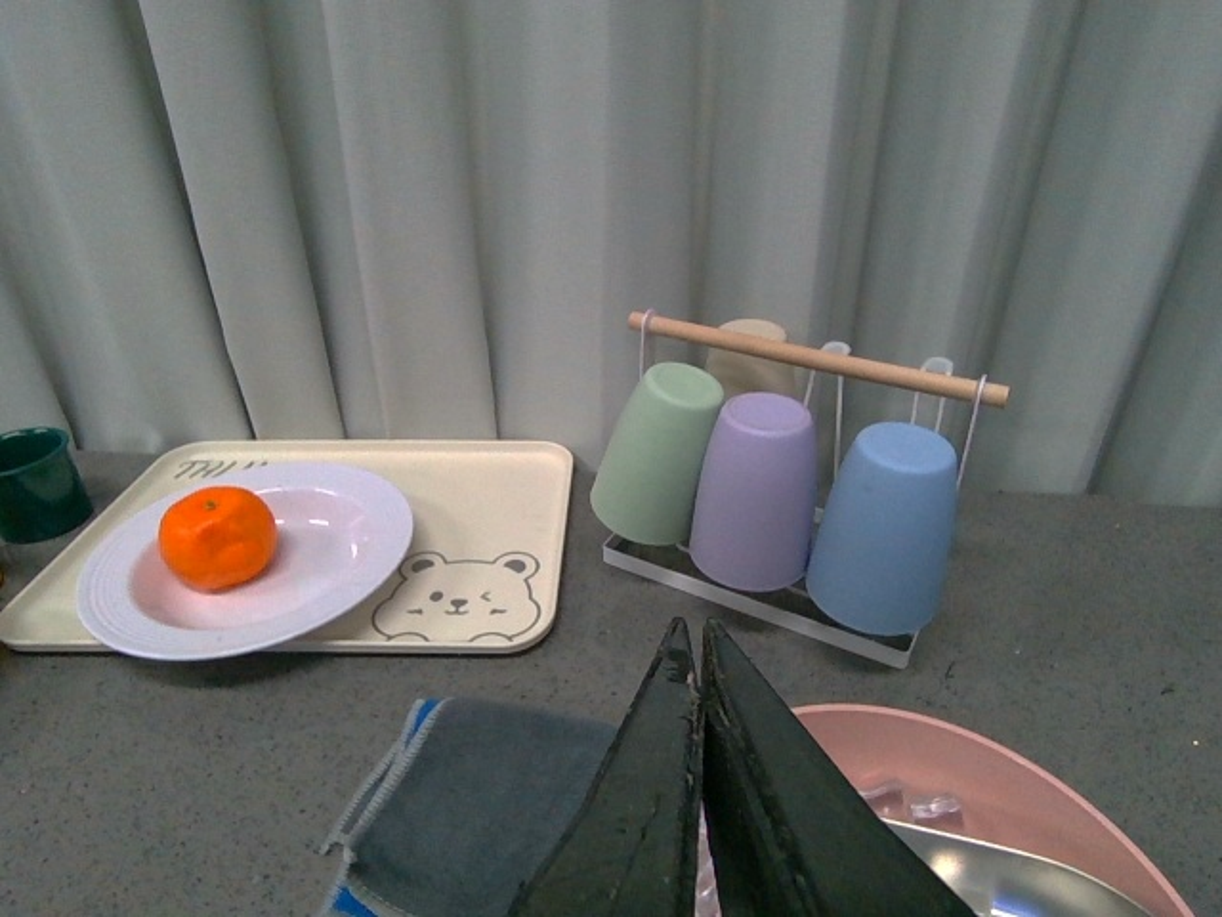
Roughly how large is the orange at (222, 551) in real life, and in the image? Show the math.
Real size ≈ 7.3 cm
Edges: (202, 490), (234, 586)
Size in the image = √((234 − 202)² + (586 − 490)²) = 101 px
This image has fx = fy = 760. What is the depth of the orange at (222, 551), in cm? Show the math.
Distance from the camera = focal length × real size ÷ size in the image = 760 × 7.3 ÷ 101 = 54.9 cm
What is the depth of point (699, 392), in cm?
47.8
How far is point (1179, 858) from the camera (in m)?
0.37
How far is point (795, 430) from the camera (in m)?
0.43
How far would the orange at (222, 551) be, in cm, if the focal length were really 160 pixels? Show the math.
Distance from the camera = focal length × real size ÷ size in the image = 160 × 7.3 ÷ 101 = 11.6 cm
